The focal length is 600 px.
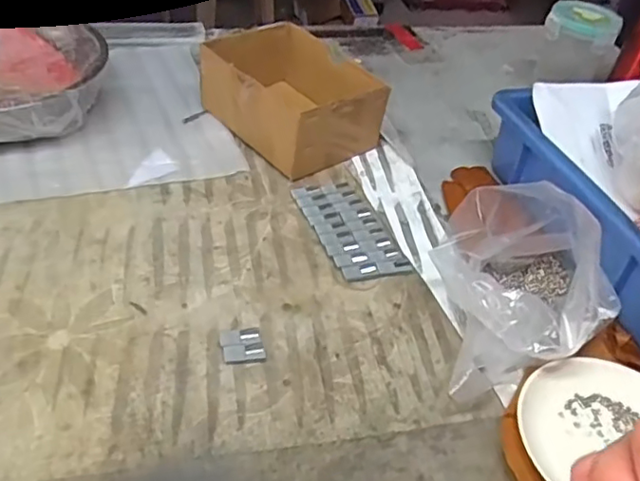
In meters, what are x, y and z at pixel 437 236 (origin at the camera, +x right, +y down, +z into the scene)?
(0.105, -0.004, 0.535)

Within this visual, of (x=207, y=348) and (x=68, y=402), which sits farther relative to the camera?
(x=207, y=348)

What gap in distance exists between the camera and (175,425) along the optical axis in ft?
1.221

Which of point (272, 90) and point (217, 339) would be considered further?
point (272, 90)

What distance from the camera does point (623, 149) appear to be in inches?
21.40

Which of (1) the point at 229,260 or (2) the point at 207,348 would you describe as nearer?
(2) the point at 207,348

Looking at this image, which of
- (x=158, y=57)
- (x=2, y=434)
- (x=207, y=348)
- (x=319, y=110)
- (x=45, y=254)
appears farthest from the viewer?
(x=158, y=57)

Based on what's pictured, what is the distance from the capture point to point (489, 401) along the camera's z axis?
40.2 cm

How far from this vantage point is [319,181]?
579 millimetres

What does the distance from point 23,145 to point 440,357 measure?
1.391 ft

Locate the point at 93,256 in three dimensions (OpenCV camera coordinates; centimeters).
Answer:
(-17.9, 1.2, 47.5)

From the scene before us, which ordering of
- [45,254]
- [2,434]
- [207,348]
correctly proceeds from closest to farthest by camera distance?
[2,434]
[207,348]
[45,254]

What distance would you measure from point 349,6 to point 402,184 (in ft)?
7.673

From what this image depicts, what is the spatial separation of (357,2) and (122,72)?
87.28 inches

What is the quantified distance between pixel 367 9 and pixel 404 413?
2567mm

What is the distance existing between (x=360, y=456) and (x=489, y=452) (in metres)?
0.081

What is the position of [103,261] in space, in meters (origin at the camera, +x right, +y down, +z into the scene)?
(-0.171, 0.017, 0.472)

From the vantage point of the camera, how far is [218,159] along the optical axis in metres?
0.579

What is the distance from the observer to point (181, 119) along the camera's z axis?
0.628 m

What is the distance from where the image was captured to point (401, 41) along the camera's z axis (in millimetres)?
845

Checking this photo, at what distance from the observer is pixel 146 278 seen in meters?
0.462

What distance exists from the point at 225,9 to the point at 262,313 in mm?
2467

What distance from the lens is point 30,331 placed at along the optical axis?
1.362 feet
